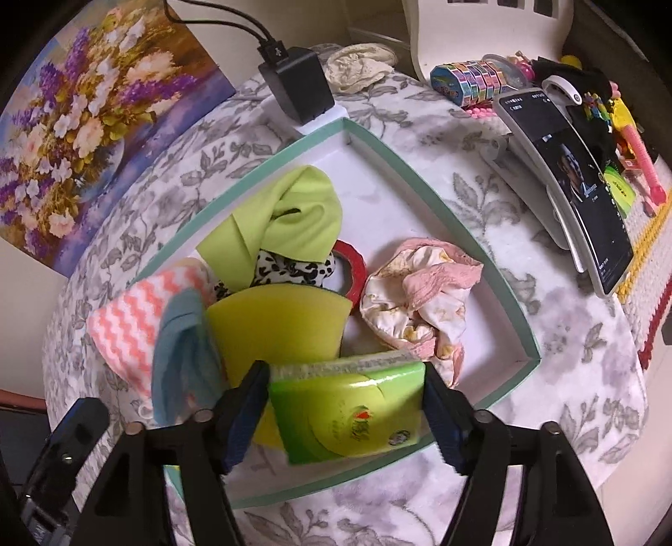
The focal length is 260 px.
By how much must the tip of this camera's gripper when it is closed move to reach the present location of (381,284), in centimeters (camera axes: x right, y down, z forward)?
(2.2, -4.3, 1.9)

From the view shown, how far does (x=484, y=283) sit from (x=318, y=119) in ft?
0.624

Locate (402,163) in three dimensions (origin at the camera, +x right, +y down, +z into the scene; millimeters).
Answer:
(43, -91, 157)

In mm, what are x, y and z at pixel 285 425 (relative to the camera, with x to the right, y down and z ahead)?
(-22, 53, 94)

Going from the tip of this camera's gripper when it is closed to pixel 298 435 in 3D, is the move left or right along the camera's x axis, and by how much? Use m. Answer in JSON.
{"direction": "left", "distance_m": 0.018}

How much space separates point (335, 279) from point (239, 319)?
79mm

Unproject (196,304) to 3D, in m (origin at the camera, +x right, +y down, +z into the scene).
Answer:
(-0.067, 0.004, 0.108)

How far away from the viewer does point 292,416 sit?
9.4 cm

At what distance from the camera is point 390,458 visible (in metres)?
0.120

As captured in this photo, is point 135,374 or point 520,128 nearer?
point 520,128

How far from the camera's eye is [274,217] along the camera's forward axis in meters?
0.136

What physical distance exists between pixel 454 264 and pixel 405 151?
0.128 meters

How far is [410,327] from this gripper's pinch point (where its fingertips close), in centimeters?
4.1

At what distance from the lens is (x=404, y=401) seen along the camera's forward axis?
0.096 metres

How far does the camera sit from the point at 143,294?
0.481 feet

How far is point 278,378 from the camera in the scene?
98 millimetres

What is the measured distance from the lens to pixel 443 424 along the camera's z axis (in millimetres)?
77

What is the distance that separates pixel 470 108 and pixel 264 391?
1.012 feet

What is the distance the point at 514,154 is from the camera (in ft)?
0.507

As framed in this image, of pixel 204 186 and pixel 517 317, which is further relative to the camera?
pixel 204 186

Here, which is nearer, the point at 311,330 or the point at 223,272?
the point at 311,330

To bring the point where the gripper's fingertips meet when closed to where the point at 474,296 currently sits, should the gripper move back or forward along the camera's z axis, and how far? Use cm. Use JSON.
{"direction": "forward", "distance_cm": 2.0}

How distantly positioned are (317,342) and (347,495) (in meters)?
0.124

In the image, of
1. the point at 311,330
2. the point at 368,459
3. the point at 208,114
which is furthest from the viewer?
the point at 208,114

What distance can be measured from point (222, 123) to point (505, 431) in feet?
1.390

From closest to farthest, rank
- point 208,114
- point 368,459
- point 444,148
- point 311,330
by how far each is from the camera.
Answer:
point 311,330
point 368,459
point 444,148
point 208,114

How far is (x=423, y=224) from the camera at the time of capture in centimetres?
16.9
